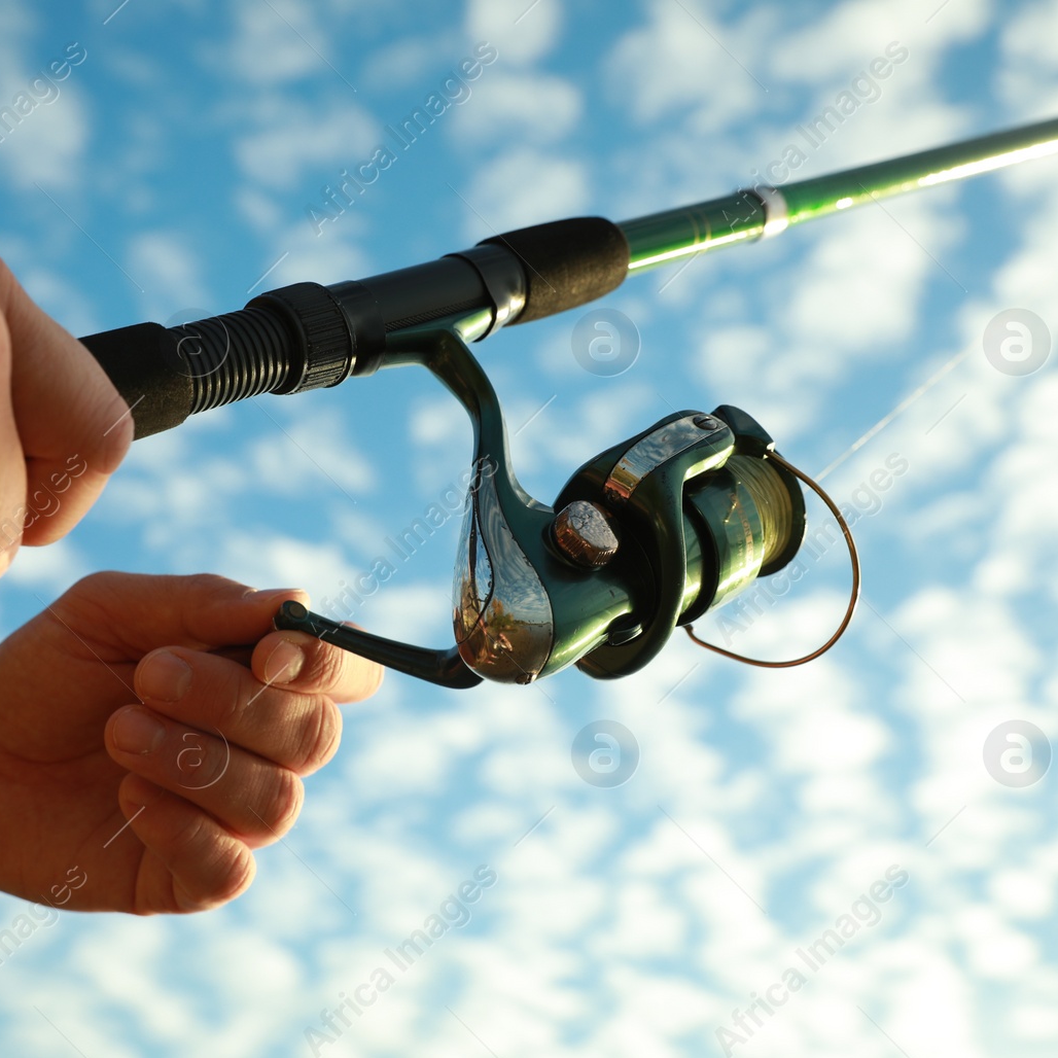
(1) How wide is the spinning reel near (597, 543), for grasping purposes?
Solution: 8.9 centimetres.
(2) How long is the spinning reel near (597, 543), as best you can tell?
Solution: 12.7 centimetres.
